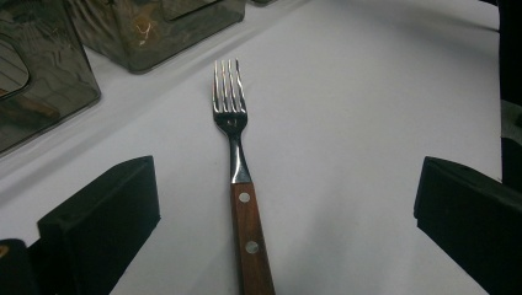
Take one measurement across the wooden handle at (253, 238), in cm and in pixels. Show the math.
Actual span ~ 1.2 cm
Edge pixels: (237, 242), (262, 237)
Span in the image = sqrt((262 - 237)**2 + (242 - 237)**2) = 25 px
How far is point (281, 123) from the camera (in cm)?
19.6
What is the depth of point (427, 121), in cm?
21.8
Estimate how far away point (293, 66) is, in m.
0.247
